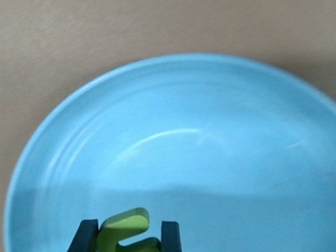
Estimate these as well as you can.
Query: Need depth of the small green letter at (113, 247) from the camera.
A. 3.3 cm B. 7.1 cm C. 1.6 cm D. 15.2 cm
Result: D
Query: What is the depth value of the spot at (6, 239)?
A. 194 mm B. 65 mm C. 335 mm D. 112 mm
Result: A
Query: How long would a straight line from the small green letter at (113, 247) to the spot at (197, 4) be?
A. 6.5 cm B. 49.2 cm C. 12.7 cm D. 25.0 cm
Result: C
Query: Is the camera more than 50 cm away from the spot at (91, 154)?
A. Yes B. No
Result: B
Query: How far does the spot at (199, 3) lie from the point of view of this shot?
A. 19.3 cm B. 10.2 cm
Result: A
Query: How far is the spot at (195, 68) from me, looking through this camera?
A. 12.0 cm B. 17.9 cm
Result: B
